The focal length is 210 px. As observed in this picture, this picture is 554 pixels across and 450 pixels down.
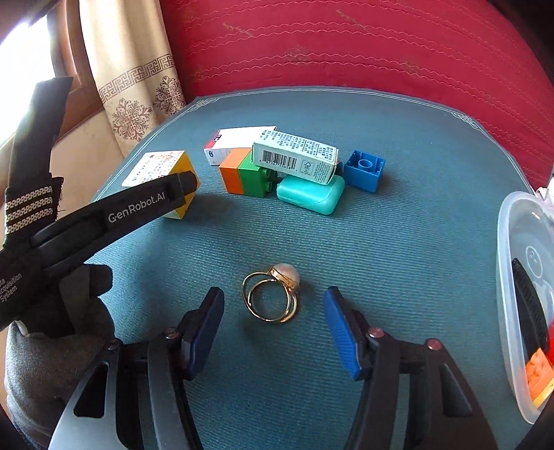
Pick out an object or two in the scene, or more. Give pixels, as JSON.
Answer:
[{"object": "ring", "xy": [272, 294]}]

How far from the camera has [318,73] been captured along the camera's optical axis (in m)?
0.43

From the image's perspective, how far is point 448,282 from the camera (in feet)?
0.36

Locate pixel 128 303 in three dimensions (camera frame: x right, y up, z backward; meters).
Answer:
(-0.118, -0.054, -0.138)

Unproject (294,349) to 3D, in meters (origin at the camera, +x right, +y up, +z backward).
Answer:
(0.012, -0.063, -0.108)

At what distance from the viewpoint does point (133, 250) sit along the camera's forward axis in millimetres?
170

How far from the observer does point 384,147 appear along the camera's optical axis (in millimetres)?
213

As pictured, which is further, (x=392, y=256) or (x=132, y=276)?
(x=132, y=276)

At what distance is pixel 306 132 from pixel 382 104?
20.9 centimetres

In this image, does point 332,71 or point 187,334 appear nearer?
point 187,334

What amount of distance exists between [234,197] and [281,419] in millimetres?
177

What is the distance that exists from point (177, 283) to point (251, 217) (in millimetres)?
79

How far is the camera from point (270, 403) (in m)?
0.09

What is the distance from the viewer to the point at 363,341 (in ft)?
0.23

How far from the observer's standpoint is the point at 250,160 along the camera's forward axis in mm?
172

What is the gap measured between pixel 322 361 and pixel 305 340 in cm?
1.6

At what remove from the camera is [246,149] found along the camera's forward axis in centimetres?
18.3

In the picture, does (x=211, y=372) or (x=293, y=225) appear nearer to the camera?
(x=211, y=372)
